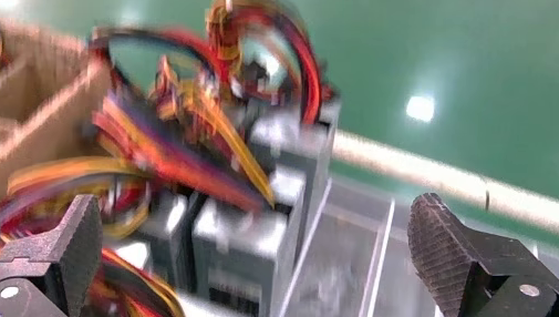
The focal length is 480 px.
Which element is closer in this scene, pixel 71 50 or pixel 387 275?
pixel 71 50

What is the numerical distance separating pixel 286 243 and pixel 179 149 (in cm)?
11.2

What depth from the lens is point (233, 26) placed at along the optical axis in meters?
0.398

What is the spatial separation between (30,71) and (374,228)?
0.390 metres

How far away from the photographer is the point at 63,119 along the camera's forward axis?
1.198 ft

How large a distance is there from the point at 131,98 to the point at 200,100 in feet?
0.159

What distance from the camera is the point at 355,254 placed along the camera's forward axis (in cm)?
51.9

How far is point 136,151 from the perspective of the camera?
32.0 centimetres

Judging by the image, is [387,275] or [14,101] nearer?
[14,101]

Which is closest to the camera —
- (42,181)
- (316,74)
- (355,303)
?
(42,181)

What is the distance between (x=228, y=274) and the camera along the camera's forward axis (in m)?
0.360

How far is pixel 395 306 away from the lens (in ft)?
1.591

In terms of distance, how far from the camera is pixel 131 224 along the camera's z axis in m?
0.326

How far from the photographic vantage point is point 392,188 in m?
0.573

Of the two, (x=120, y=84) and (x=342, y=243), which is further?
(x=342, y=243)

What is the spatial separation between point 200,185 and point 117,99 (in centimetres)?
8.5

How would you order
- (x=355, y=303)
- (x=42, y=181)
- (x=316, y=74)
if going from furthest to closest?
(x=355, y=303)
(x=316, y=74)
(x=42, y=181)

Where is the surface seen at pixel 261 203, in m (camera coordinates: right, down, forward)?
(-0.014, 0.032, 0.345)

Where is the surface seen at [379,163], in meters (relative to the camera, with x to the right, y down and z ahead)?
(0.109, 0.006, 0.556)

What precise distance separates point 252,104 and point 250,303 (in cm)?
17.7

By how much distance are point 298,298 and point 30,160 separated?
0.279 meters

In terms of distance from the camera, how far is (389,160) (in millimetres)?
557

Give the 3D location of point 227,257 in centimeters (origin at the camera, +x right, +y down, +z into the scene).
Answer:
(-3.9, 7.3, 34.9)
